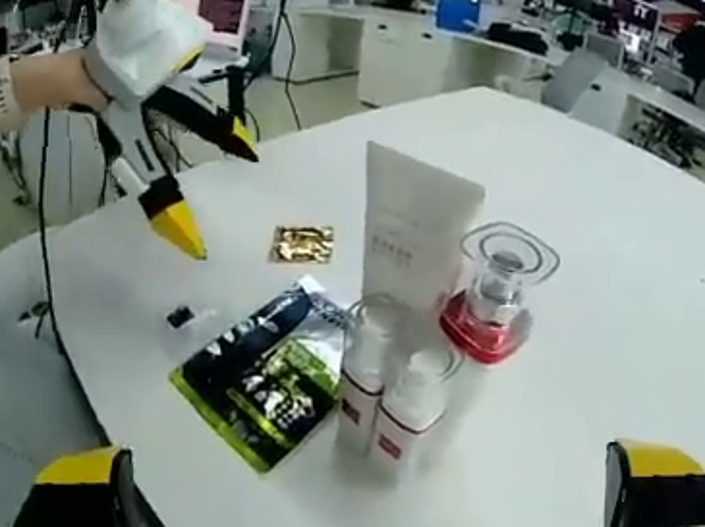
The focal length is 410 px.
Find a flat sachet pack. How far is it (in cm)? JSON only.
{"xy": [259, 371], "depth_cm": 29.7}
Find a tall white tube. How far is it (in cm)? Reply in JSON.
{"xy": [414, 232], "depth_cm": 18.4}
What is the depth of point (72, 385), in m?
0.267
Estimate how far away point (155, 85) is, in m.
0.225
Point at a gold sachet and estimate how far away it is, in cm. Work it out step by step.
Location: (302, 246)
Edges: (271, 245), (333, 245)
Size in the image = 333 - 271 = 62 px
Real size ≈ 6.6 cm
Distance = focal length · real size / size in the image = 410 · 6.6 / 62 = 43.6 cm
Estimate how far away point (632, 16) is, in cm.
320.8
